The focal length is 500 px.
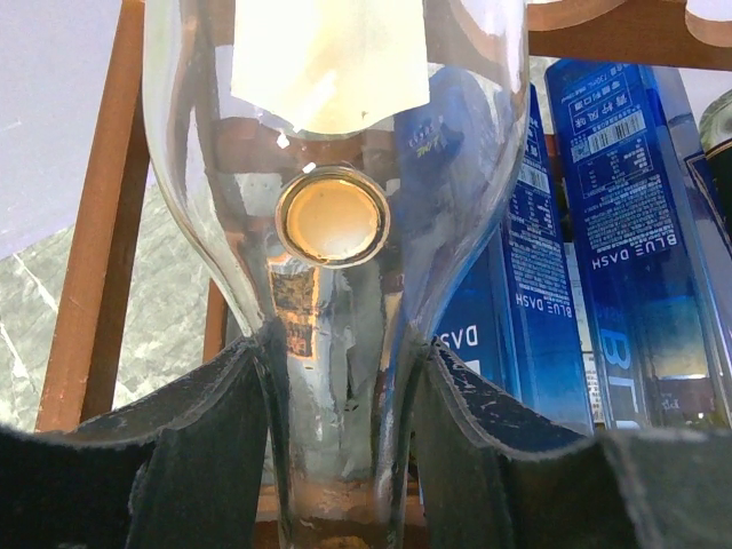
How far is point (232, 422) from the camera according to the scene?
8.2 centimetres

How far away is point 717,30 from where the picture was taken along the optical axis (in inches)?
8.78

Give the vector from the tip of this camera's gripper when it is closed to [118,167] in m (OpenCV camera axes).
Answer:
(-0.075, -0.053, 0.012)

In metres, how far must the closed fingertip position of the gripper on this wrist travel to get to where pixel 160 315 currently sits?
0.289

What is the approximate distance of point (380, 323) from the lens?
111mm

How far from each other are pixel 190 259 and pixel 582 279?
30.1 cm

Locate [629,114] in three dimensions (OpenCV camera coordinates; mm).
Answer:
(141, -85, 262)

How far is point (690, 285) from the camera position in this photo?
8.82 inches

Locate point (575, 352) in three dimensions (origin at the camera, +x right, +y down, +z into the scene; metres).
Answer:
(0.094, 0.035, 0.219)

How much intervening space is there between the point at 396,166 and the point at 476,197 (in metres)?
0.022

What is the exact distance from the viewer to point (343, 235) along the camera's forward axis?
0.342ft

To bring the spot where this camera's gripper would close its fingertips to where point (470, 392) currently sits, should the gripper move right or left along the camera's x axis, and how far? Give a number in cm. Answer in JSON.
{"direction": "right", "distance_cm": 2.5}

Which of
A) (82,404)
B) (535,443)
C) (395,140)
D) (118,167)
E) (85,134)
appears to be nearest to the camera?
(535,443)

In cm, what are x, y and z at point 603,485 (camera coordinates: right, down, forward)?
(1.6, 1.4, 3.2)

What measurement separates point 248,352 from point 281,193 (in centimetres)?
3.8

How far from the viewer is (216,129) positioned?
0.106 m

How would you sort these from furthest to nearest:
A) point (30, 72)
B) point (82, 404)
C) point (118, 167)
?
point (30, 72) → point (118, 167) → point (82, 404)

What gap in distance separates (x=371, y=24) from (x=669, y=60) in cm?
20.0

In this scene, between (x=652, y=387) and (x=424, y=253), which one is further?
(x=652, y=387)

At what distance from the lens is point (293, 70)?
102 mm

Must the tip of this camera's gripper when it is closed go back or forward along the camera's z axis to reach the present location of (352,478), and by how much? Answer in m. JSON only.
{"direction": "back", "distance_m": 0.033}

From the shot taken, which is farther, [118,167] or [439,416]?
[118,167]

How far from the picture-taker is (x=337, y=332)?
109mm

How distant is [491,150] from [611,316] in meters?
0.172

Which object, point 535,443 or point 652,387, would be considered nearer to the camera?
point 535,443

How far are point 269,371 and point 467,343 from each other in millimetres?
118

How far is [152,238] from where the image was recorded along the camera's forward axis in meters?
0.413
